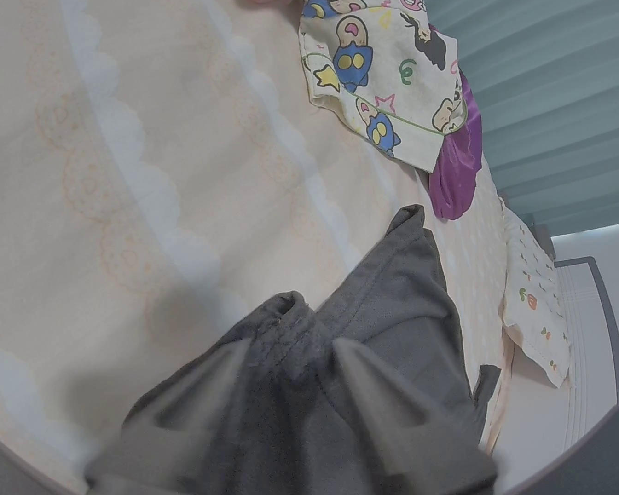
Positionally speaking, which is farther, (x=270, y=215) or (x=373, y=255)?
(x=373, y=255)

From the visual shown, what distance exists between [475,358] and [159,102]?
0.492 metres

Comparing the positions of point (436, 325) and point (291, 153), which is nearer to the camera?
point (291, 153)

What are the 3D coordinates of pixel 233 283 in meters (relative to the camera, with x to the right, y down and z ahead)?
(-0.030, 0.015, 0.093)

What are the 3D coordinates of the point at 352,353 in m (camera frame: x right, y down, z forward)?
(0.016, 0.038, 0.083)

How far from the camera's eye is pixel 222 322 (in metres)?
0.087

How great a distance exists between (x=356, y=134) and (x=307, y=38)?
8.2cm

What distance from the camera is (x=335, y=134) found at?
0.149 meters

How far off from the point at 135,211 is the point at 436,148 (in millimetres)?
239

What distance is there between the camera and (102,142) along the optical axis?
6.2cm

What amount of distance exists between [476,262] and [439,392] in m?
0.298

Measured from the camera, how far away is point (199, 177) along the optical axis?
0.286 feet

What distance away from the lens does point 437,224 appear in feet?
0.837

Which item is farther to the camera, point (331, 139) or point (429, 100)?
point (429, 100)

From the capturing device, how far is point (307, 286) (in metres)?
0.119

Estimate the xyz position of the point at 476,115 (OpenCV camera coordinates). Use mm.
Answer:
(223, -166, 249)

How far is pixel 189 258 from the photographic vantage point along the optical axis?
0.082 metres

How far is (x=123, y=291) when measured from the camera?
66 millimetres

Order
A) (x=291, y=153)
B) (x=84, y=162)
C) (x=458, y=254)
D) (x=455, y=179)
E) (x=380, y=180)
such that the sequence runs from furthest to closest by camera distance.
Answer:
(x=458, y=254) > (x=455, y=179) > (x=380, y=180) > (x=291, y=153) > (x=84, y=162)

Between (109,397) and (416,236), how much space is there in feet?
0.631

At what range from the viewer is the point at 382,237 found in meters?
0.168

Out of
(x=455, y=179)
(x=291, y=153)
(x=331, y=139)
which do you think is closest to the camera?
(x=291, y=153)

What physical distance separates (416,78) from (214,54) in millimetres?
167
